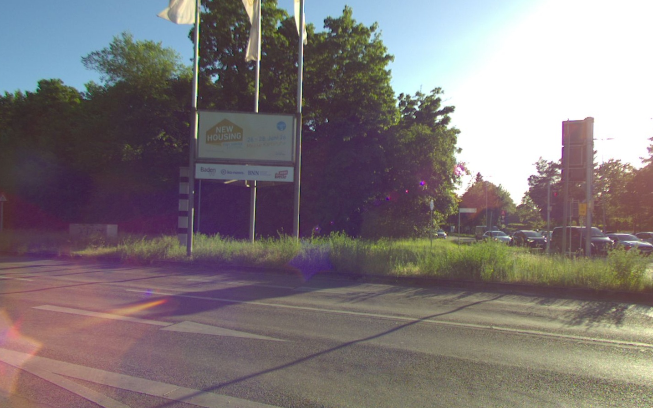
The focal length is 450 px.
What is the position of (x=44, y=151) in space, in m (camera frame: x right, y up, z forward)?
(-27.96, 5.02, 46.41)

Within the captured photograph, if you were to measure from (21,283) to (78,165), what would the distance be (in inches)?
1438

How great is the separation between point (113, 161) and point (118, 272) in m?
26.9

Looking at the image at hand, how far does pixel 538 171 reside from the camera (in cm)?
7400

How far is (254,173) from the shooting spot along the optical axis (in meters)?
14.2

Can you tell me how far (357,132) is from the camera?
3089 centimetres

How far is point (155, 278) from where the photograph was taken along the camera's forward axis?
11.0 metres

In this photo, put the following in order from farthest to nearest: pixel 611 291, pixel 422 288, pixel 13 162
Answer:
pixel 13 162 > pixel 422 288 > pixel 611 291

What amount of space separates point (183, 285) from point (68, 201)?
118ft

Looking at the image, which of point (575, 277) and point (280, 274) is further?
point (280, 274)

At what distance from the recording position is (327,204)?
33.2 m

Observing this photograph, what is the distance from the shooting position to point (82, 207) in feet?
132

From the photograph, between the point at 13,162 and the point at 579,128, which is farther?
the point at 13,162

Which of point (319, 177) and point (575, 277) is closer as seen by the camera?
point (575, 277)

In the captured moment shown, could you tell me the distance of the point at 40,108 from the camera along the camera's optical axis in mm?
52330

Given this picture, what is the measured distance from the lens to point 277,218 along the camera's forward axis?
3258 centimetres

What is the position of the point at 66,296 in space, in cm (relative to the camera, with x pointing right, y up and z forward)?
(-494, -171, 884)

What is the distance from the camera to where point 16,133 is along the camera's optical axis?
51237 mm

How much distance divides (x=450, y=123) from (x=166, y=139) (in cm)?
2441

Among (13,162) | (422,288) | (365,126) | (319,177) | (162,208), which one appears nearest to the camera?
(422,288)

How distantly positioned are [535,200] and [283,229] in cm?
5375

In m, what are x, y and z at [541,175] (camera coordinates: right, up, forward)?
(34.82, 4.56, 72.11)

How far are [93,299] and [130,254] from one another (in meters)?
6.59
